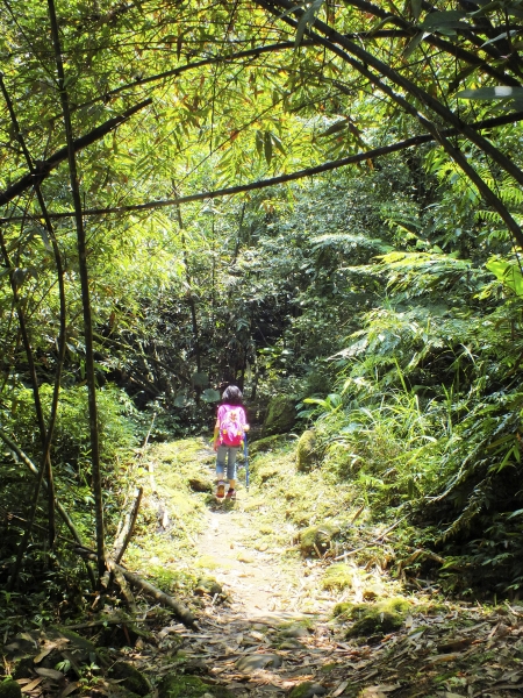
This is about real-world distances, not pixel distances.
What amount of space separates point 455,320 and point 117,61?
3.69 m

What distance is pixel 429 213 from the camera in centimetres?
724

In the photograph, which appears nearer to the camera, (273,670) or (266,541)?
(273,670)

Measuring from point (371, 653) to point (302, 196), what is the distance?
23.3 ft

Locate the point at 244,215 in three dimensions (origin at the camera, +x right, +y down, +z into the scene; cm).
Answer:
(-30, -236, 995)

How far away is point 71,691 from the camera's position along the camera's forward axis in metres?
2.06

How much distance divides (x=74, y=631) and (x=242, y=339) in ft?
24.4

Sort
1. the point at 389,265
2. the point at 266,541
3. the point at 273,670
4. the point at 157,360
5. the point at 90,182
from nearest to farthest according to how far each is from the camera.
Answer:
the point at 273,670, the point at 90,182, the point at 266,541, the point at 389,265, the point at 157,360

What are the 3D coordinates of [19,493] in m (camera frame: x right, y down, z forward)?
(-1.44, 0.86, 3.34)

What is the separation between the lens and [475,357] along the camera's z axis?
4840mm

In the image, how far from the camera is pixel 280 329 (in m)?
10.3

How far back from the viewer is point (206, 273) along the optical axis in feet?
30.7

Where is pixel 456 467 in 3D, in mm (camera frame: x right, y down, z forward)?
(1324, 803, 3816)

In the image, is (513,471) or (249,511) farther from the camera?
(249,511)

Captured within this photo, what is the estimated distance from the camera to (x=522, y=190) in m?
4.21

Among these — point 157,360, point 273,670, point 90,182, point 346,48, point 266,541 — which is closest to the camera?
point 346,48

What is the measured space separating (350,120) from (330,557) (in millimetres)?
3116

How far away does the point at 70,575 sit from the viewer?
2979 millimetres

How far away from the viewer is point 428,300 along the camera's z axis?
6230mm

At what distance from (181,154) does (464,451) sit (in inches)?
104

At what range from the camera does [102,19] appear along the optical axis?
236 cm

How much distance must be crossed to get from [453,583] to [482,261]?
3995 mm

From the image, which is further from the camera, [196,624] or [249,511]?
[249,511]
